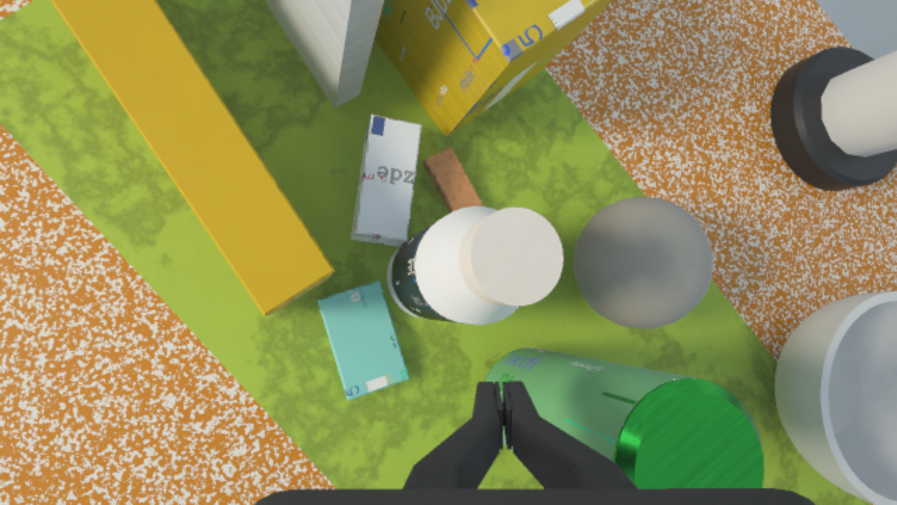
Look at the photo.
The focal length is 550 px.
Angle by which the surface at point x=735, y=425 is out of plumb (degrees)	90
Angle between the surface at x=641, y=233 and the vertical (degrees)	53
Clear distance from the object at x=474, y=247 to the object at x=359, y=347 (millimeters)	4
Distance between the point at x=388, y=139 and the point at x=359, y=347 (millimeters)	100
